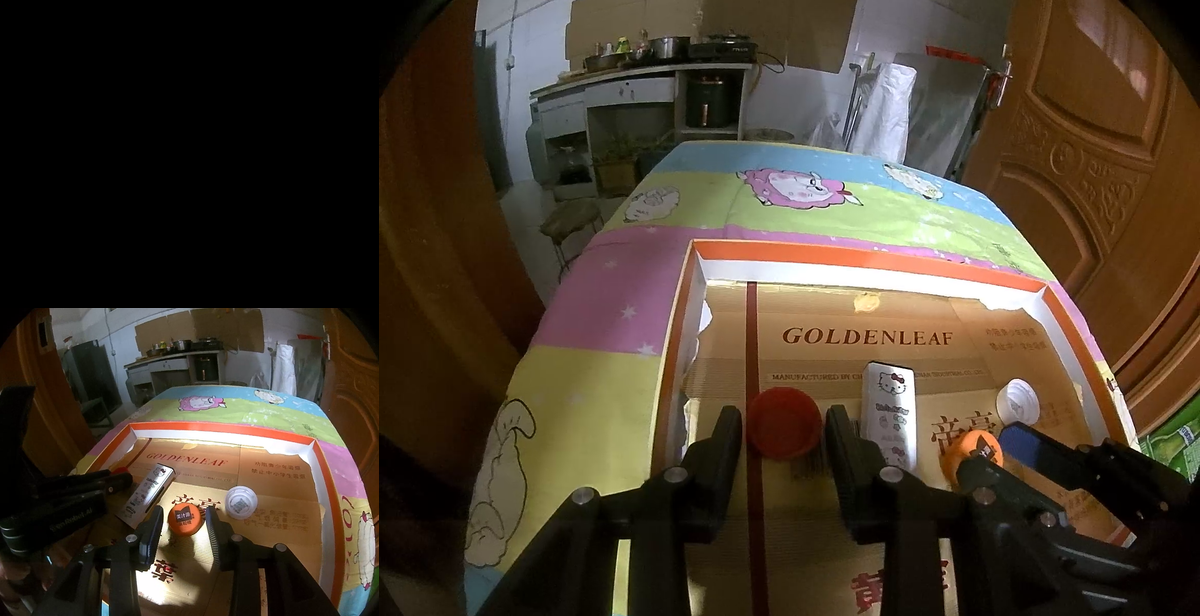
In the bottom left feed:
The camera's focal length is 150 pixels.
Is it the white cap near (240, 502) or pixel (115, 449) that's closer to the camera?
white cap near (240, 502)
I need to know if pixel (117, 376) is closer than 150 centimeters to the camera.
No.
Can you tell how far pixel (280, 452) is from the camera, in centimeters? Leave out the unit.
18
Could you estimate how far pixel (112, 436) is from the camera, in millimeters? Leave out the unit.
287
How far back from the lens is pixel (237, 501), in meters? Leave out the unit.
0.13
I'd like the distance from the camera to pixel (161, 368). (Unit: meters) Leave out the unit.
1.45
